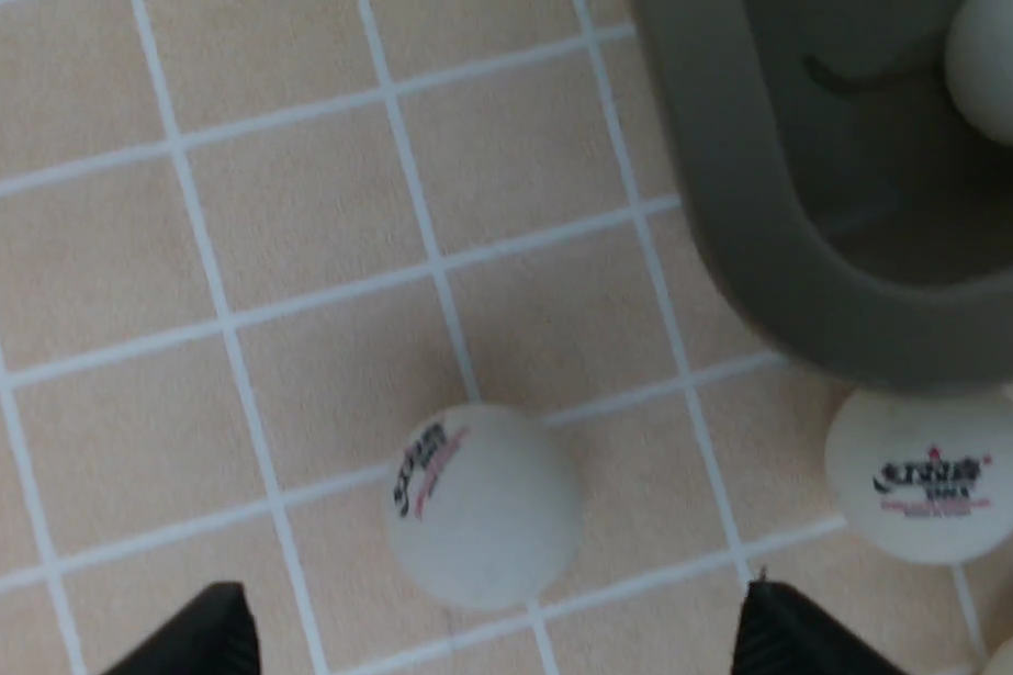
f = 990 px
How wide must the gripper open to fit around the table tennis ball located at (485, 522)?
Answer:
I'd say 1.5 inches.
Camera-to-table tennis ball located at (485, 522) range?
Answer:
Looks like 7.1 inches.
